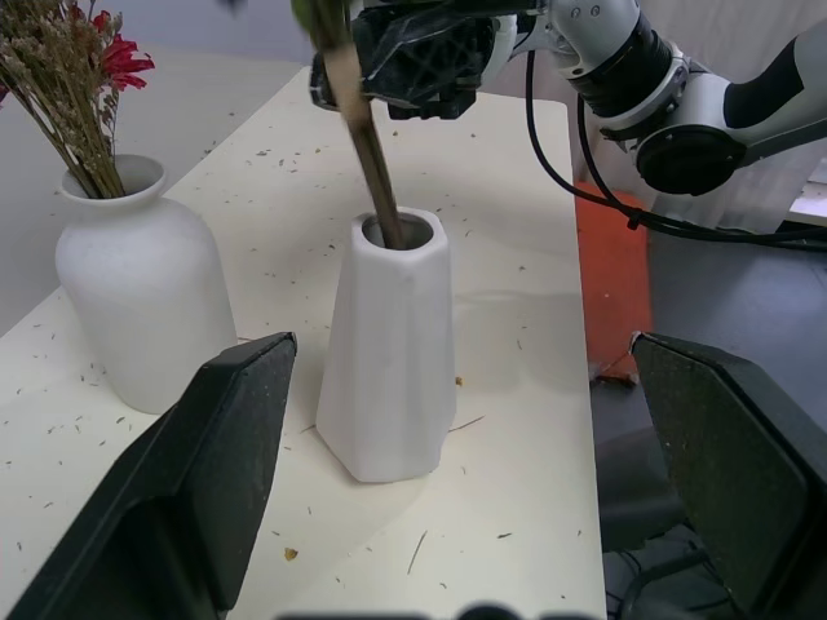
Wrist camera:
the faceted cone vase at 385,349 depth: 215 millimeters
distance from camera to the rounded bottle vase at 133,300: 238 millimeters
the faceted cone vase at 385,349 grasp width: 57 millimeters
